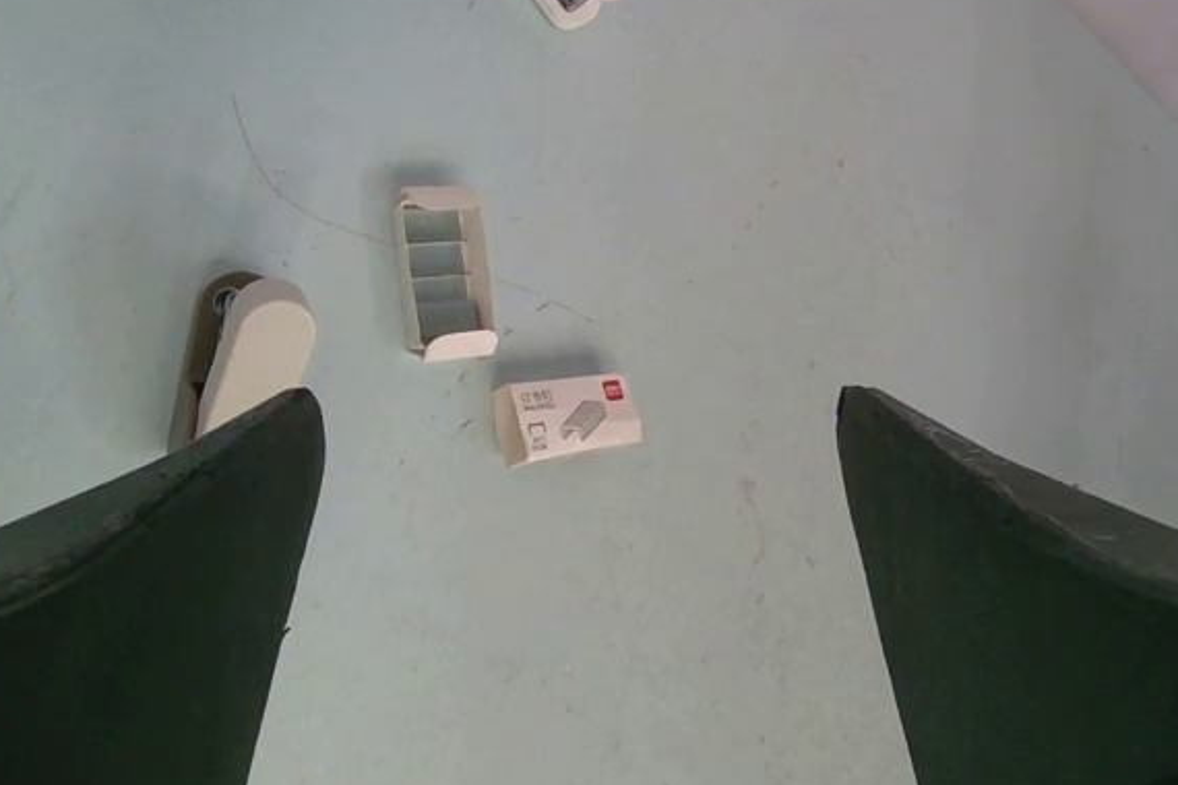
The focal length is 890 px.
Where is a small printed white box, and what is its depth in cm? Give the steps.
Pixel: (567, 418)
Edge pixels: (496, 428), (632, 404)
Apparent size = sqrt((632 - 496)^2 + (428 - 404)^2) = 138 px
True size ≈ 5.6 cm
Distance = focal length * true size / apparent size = 890 * 5.6 / 138 = 36.1 cm
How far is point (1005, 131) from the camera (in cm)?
59.2
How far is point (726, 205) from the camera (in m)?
0.432
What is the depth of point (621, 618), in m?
0.368
